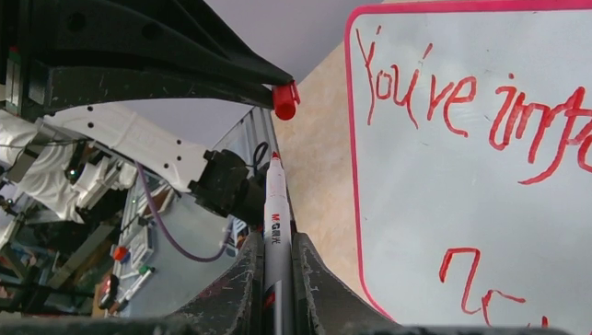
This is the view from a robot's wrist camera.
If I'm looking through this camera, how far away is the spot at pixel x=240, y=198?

0.602 metres or so.

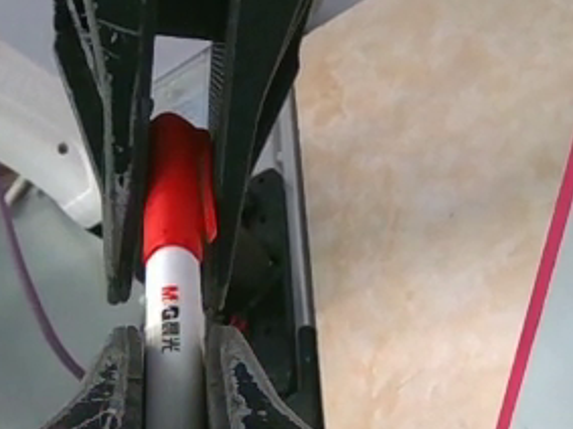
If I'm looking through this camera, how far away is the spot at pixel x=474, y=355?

0.503 metres or so.

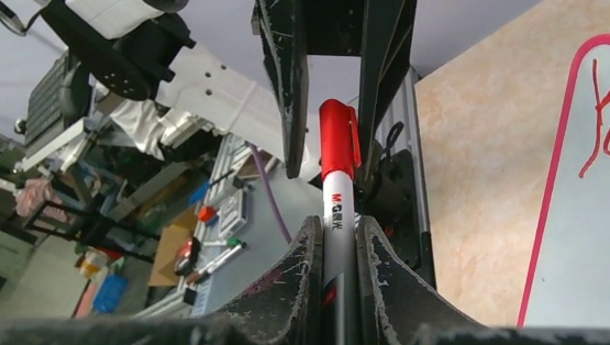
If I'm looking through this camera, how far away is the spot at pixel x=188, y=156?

1.762 metres or so.

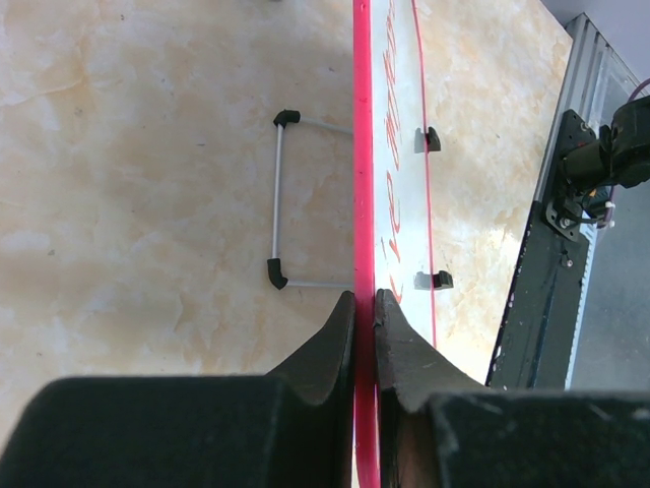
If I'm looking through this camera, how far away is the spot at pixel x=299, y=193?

0.392 metres or so.

